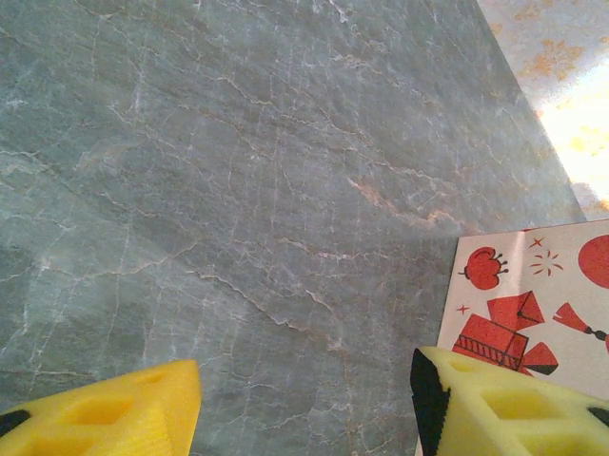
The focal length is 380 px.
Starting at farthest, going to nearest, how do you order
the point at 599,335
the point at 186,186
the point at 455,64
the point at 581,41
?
the point at 581,41, the point at 455,64, the point at 599,335, the point at 186,186

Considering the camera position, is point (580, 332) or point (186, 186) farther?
point (580, 332)

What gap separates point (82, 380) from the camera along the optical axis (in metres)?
0.14

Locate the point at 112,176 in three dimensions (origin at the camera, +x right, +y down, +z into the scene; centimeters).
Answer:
(-7.6, -2.1, 15.1)

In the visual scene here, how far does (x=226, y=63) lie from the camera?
19.2cm

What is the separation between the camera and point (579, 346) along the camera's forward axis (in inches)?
8.76

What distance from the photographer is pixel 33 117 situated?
0.14 meters

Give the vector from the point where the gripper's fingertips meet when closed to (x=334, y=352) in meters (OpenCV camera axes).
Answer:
(0.019, 0.038, 0.125)

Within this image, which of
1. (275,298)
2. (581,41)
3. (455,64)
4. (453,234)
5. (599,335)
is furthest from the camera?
(581,41)

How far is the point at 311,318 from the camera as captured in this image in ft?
0.69

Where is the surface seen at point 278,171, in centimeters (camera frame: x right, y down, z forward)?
(-1.2, -3.2, 20.6)

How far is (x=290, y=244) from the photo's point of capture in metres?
0.21

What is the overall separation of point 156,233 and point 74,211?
0.104 feet

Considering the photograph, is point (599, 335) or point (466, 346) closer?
point (599, 335)

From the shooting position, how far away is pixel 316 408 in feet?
0.67

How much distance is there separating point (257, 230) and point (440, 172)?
0.19 metres

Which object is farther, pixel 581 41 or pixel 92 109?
pixel 581 41

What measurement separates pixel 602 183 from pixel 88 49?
2.259 feet

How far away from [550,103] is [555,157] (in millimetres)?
80

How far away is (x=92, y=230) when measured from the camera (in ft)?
0.47

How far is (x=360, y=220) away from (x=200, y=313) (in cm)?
12.2

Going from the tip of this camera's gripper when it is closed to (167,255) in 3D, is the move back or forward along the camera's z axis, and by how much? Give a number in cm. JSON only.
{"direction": "forward", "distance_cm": 6.9}

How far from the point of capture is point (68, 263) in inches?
5.43

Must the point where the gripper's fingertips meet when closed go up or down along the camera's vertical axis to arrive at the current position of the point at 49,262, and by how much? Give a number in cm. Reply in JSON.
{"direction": "up", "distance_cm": 2.2}

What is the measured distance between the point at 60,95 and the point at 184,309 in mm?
98

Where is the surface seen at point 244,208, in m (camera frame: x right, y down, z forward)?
(-0.028, -0.010, 0.189)

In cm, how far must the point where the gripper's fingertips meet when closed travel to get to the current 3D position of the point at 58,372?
9.7
